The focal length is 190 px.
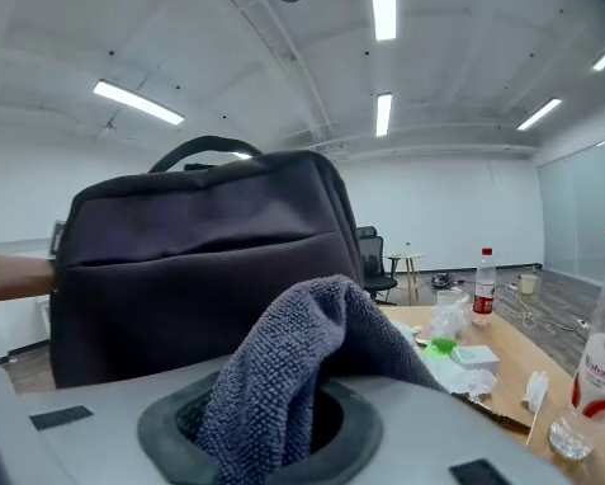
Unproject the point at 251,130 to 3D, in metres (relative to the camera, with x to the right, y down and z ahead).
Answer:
(-0.975, -2.363, 3.640)

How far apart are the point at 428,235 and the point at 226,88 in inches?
190.97

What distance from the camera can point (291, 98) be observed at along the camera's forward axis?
2.981 metres

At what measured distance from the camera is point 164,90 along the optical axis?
1.966 meters

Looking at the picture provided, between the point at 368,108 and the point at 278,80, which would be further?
the point at 368,108

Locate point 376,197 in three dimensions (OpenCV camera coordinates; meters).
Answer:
(1.742, -1.061, 4.499)

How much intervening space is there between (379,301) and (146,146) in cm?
489.1

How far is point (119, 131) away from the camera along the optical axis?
212.5 cm

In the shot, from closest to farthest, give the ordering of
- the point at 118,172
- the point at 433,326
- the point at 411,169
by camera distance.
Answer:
the point at 433,326 < the point at 118,172 < the point at 411,169

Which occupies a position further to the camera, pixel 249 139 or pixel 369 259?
pixel 249 139

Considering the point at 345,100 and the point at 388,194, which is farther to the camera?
the point at 388,194

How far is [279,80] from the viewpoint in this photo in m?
2.507

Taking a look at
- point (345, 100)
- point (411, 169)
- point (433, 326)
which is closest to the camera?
point (433, 326)

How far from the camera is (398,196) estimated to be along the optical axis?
4340mm

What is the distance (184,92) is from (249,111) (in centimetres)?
120.2

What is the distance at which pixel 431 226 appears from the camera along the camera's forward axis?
13.548 ft

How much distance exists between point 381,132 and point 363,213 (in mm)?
1892

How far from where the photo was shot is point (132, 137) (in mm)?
2412

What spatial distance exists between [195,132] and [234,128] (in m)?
0.758

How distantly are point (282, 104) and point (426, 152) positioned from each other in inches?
132.28

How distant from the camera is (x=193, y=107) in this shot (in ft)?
8.280

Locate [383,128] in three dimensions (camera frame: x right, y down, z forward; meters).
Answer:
(1.430, -1.927, 3.044)

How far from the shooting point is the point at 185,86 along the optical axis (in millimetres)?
2091
